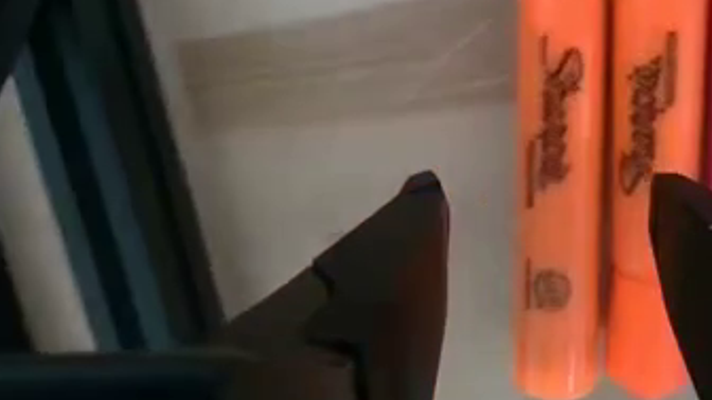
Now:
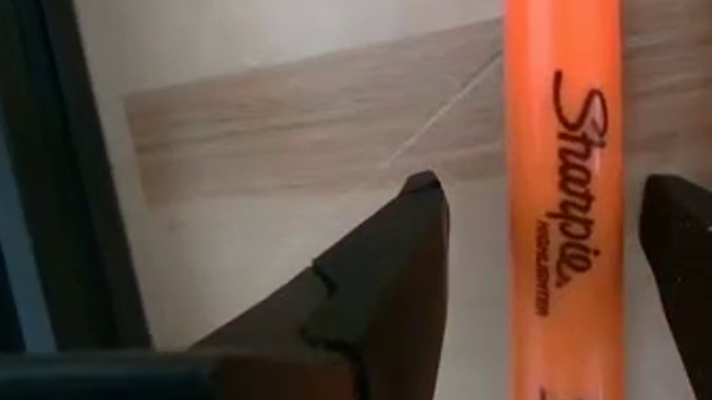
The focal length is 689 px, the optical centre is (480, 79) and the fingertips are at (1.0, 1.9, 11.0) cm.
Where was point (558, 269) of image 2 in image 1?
[540, 176]
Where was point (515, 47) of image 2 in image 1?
[526, 17]
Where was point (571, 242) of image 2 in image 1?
[550, 157]
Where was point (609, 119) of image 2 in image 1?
[585, 70]
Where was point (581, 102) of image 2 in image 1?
[561, 57]
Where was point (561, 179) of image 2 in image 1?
[544, 112]
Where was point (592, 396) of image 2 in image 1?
[563, 265]
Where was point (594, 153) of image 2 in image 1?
[569, 94]
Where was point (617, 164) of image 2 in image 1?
[591, 102]
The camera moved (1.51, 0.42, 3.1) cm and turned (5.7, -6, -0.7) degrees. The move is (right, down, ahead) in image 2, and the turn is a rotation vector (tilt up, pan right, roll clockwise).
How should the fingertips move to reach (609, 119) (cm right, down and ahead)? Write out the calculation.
In image 1: (585, 70)
Lens distortion: small
Without the rotation = (585, 70) rotated by (-5.7, 6, 0.7) degrees = (661, 141)
Parallax in x = 661 − 609 = 52 px
Pixels from centre = 661 − 480 = 181 px
Depth = (focal length × move right − pixels from centre × move ahead) ÷ parallax = (689 × 1.51 − 181 × 3.1) ÷ 52 = (1040.39 − 561.1) ÷ 52 = 479.29 ÷ 52 = 9.2 cm
Right of the camera = (x − centre x) × depth ÷ focal length = (609 − 480) × 9.2 ÷ 689 = 1.7 cm
Down from the camera = (y − centre y) × depth ÷ focal length = (119 − 79) × 9.2 ÷ 689 = 0.5 cm
From the fingertips = (right, down, depth) − fingertips = (1.7, 0.5, 9.2) − (1.0, 1.9, 11.0) = (0.7, -1.4, -1.8) cm
Between the fingers? no
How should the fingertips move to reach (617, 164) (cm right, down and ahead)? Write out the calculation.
In image 1: (591, 102)
Lens distortion: small
Without the rotation = (591, 102) rotated by (-5.7, 6, 0.7) degrees = (667, 174)
Parallax in x = 667 − 617 = 50 px
Pixels from centre = 667 − 480 = 187 px
Depth = (focal length × move right − pixels from centre × move ahead) ÷ parallax = (689 × 1.51 − 187 × 3.1) ÷ 50 = (1040.39 − 579.7) ÷ 50 = 460.69 ÷ 50 = 9.2 cm
Right of the camera = (x − centre x) × depth ÷ focal length = (617 − 480) × 9.2 ÷ 689 = 1.8 cm
Down from the camera = (y − centre y) × depth ÷ focal length = (164 − 79) × 9.2 ÷ 689 = 1.1 cm
From the fingertips = (right, down, depth) − fingertips = (1.8, 1.1, 9.2) − (1.0, 1.9, 11.0) = (0.8, -0.8, -1.8) cm
Between the fingers? maybe
